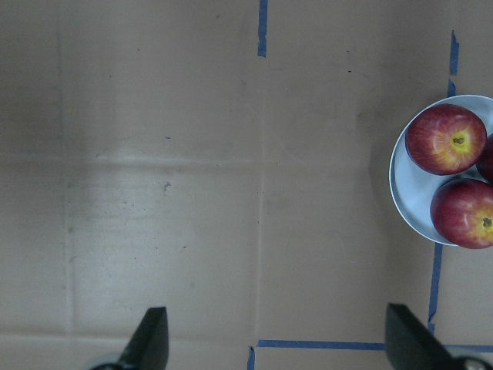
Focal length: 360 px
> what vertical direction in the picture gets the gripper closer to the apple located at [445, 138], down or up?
up
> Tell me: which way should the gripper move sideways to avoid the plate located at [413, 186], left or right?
left
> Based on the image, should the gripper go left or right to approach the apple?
right
